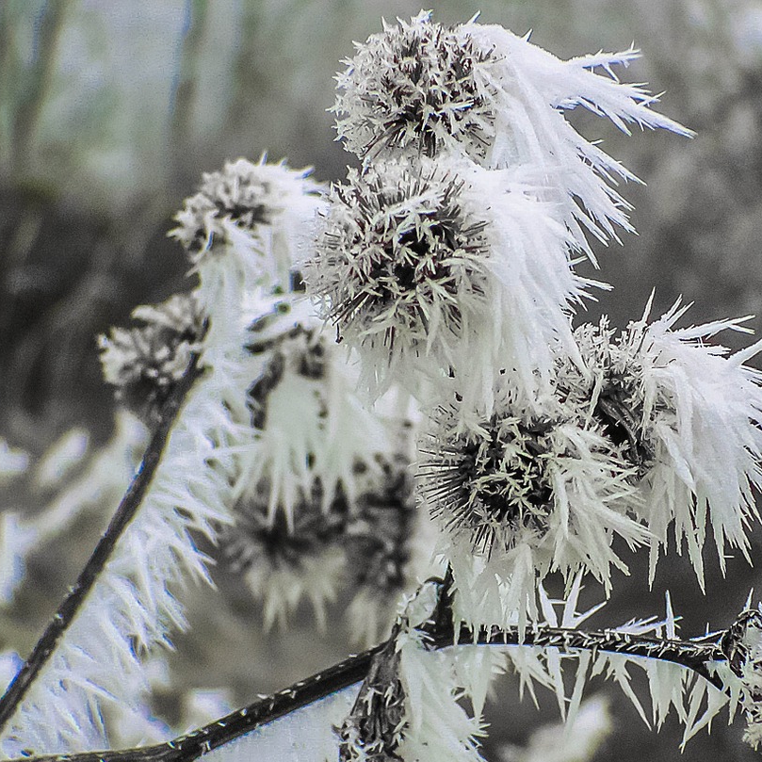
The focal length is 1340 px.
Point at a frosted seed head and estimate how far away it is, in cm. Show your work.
Position in the image: (398, 256)
Edges: (389, 357), (415, 164)
Apparent size = sqrt((415 - 389)^2 + (357 - 164)^2) = 195 px
Real size: about 2.2 cm
Depth = focal length * real size / apparent size = 1340 * 2.2 / 195 = 15.1 cm
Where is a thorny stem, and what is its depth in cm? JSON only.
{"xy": [337, 675], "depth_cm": 18.1}
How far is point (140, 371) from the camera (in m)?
0.241
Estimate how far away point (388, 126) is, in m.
0.163
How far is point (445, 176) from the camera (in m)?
0.150
